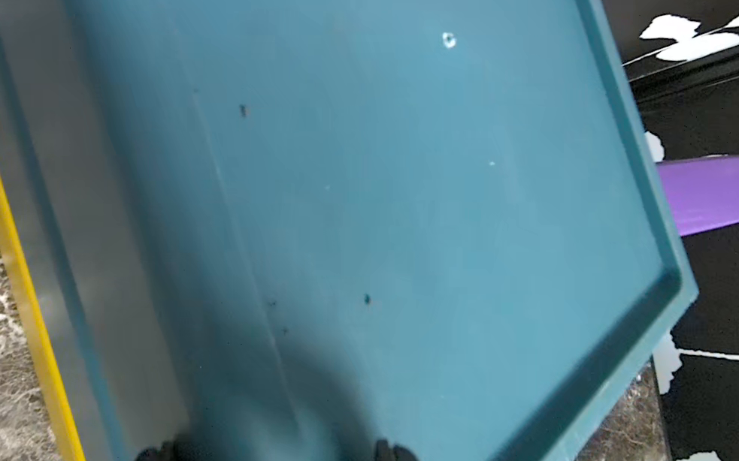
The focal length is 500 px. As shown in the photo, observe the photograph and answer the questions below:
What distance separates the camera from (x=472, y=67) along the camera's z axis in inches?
5.51

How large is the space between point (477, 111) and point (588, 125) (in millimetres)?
59

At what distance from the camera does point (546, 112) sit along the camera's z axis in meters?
0.162

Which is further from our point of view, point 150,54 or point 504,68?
point 504,68

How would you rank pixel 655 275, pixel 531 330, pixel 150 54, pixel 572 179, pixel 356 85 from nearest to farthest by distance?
1. pixel 150 54
2. pixel 356 85
3. pixel 531 330
4. pixel 572 179
5. pixel 655 275

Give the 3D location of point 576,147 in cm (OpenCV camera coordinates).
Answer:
(6.4, -2.6, 17.2)

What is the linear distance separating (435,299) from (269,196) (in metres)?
0.046

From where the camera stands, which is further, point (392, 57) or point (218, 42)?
point (392, 57)

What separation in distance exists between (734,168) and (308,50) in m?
0.534

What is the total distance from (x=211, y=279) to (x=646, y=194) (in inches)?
6.77

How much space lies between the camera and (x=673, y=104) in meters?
0.749

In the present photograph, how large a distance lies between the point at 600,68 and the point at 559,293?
8.5 centimetres

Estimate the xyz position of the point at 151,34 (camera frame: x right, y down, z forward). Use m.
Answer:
(-0.032, -0.027, 0.069)

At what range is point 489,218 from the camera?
0.136 m

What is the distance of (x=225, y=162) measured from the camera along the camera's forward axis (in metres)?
0.085

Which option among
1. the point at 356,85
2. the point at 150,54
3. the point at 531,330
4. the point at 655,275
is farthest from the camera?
the point at 655,275

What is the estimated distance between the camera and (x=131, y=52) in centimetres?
6.8

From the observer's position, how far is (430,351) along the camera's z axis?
0.372 feet

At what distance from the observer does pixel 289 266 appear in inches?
3.59

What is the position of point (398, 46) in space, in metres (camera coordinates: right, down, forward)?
(0.006, -0.041, 0.120)

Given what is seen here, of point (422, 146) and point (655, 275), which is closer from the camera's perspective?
point (422, 146)

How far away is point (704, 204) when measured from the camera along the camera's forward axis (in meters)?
0.530
